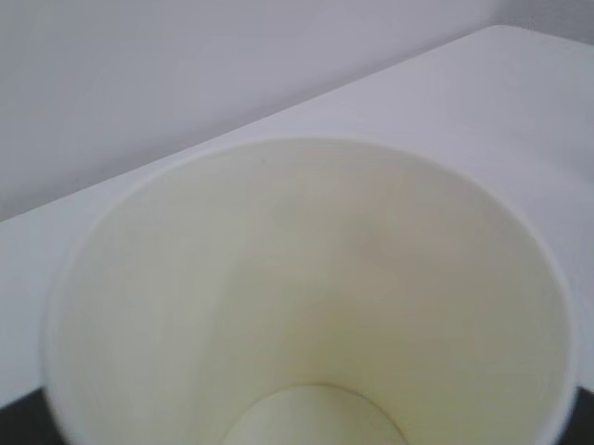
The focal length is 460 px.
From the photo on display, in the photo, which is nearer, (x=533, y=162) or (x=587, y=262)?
(x=587, y=262)

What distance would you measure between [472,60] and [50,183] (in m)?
0.49

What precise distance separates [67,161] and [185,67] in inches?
4.48

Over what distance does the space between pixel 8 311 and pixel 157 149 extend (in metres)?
0.18

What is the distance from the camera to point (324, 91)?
19.53 inches

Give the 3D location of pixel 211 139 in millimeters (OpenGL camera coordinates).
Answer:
(-73, 58, -386)

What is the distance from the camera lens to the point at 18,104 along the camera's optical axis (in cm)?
29.1

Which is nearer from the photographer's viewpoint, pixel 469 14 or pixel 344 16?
pixel 344 16

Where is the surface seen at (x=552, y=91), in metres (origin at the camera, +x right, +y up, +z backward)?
(0.278, 0.126, -0.501)

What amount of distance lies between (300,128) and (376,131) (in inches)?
2.71

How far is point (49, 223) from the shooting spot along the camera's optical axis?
296 mm

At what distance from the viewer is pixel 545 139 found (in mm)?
413

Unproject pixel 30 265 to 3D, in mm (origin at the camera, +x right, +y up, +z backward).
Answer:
(-155, -34, -267)

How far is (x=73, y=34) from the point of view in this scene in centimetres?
29.1

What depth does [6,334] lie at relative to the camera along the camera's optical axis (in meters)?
0.23

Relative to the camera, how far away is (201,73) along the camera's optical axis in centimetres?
37.7

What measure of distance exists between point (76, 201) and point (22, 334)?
11.0cm

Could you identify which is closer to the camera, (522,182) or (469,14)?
(522,182)

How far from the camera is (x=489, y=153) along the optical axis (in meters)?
0.39

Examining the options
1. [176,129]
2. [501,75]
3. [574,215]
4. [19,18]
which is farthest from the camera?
[501,75]

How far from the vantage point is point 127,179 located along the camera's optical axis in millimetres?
336

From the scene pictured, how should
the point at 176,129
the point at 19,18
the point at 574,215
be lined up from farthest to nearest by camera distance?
the point at 176,129 > the point at 574,215 > the point at 19,18

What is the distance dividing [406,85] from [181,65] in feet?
0.83
